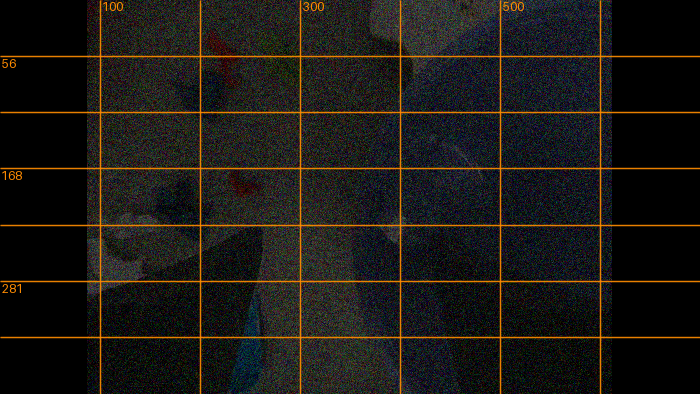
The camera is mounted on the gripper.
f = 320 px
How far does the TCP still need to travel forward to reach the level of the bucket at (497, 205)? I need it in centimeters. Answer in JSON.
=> {"result_cm": 19.0}
